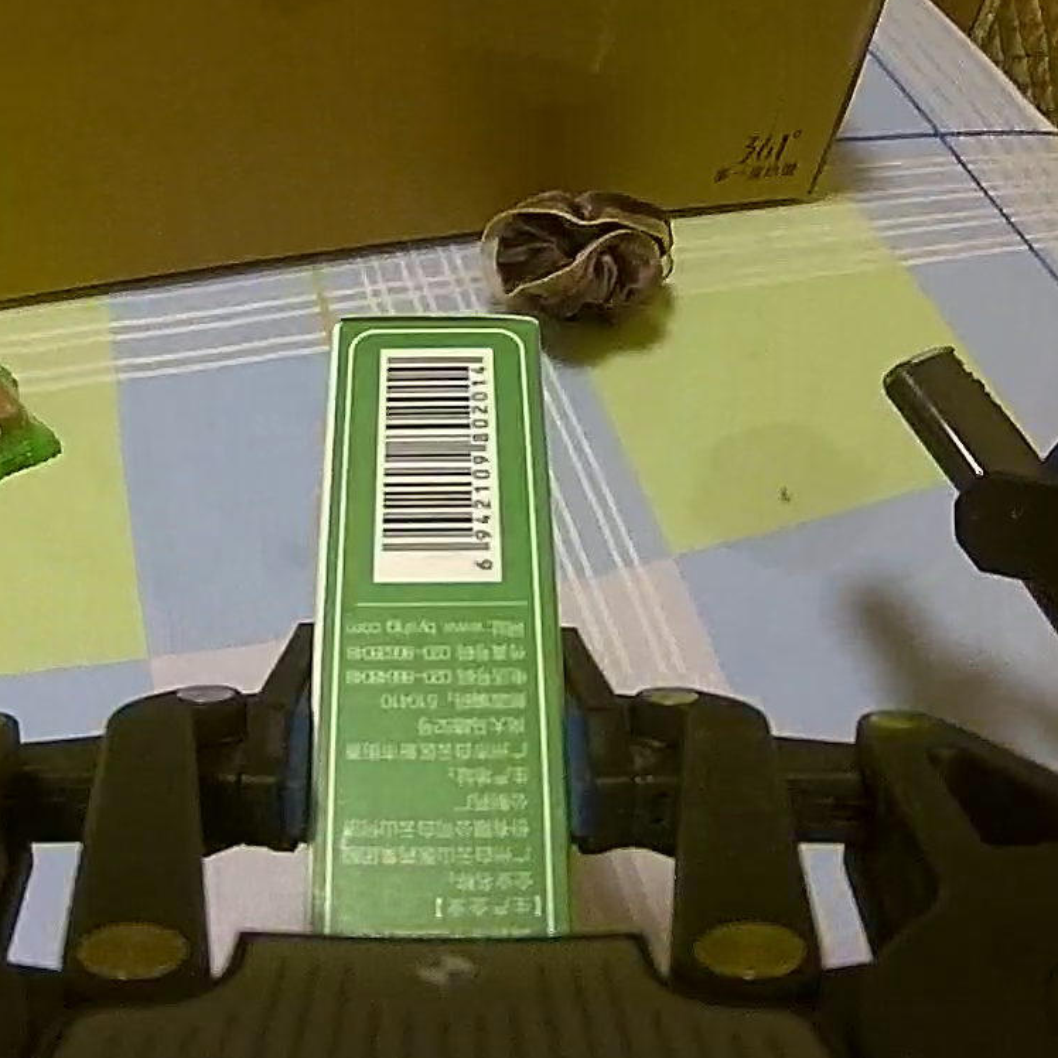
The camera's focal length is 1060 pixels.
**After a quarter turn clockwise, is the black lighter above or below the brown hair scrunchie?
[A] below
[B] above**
A

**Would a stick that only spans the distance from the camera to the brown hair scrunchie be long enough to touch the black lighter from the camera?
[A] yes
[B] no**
A

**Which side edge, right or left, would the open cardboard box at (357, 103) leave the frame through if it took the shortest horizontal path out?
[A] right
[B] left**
B

